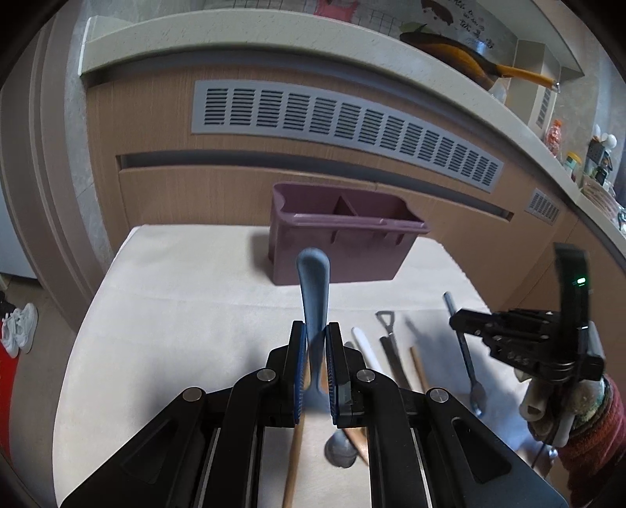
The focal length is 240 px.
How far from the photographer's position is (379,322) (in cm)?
28.2

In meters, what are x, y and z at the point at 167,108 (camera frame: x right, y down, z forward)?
(-0.206, -0.218, 0.237)

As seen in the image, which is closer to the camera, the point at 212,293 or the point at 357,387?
the point at 357,387

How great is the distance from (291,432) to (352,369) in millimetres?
144

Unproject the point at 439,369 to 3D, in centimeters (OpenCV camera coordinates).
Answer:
(15.1, 12.7, 24.1)

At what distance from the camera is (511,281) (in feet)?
2.321

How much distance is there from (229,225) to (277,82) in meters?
0.235

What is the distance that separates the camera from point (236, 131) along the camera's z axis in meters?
0.288

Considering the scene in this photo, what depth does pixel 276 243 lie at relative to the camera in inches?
10.13

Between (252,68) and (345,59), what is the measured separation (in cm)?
12.1

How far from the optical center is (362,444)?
0.165m

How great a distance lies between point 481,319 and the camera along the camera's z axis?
0.203m

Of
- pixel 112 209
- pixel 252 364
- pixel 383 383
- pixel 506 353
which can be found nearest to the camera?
pixel 383 383

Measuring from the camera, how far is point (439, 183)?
393 mm

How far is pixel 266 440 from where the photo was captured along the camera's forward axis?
0.158 metres

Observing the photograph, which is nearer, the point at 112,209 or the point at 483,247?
the point at 112,209

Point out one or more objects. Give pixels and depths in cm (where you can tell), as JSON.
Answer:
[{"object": "vent grille", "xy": [344, 121], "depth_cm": 30.1}, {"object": "white cloth", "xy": [176, 305], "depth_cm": 23.8}, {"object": "blue plastic spoon", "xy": [313, 289]}, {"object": "purple two-compartment utensil holder", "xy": [344, 238], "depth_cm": 26.4}]

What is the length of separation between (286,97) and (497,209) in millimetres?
546
